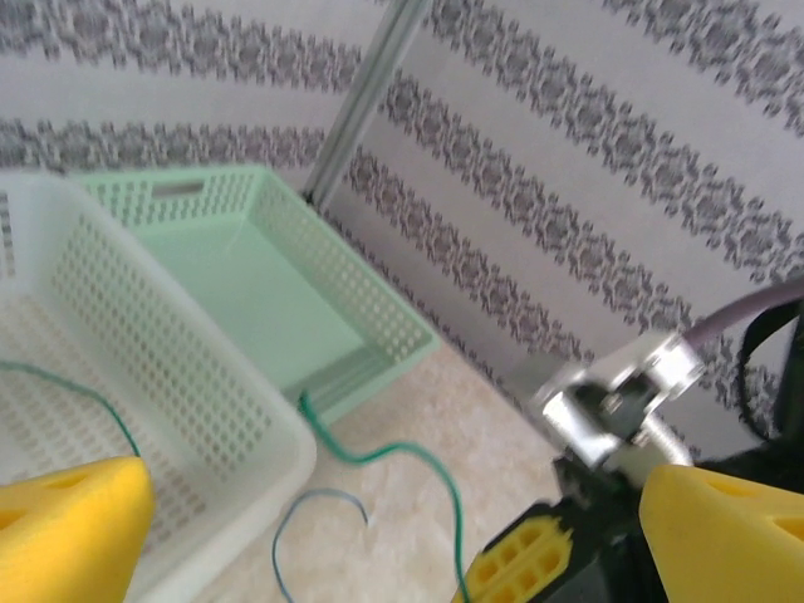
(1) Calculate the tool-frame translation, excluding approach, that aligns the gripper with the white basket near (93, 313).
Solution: left 26.5 cm, down 12.2 cm
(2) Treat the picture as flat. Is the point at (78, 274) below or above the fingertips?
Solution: above
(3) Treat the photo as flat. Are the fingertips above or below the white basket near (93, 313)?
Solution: below
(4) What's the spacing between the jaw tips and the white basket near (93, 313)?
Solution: 42.5 cm
